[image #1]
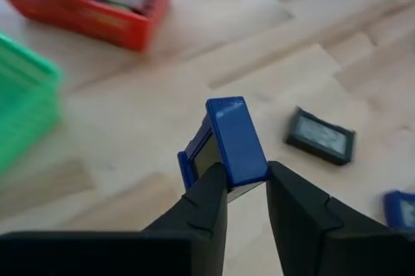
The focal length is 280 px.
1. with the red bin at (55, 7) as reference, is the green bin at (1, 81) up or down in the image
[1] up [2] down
[2]
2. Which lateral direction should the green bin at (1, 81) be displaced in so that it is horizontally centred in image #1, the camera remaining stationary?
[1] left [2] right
[2]
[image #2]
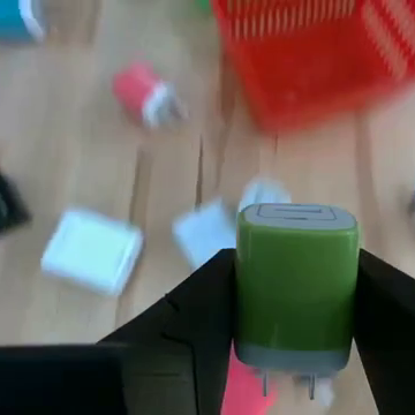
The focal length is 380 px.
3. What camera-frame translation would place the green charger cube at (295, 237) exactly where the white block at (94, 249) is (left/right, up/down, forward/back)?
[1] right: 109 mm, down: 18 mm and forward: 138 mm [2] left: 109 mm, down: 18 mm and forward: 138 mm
[2]
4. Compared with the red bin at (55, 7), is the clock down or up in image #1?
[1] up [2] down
[2]
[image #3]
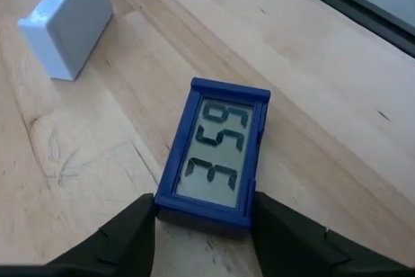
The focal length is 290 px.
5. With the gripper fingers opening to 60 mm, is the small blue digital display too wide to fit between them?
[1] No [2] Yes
[1]
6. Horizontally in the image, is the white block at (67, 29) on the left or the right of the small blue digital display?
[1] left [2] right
[1]
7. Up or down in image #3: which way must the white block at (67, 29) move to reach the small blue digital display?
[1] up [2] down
[2]
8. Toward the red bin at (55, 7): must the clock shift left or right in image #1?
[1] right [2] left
[2]
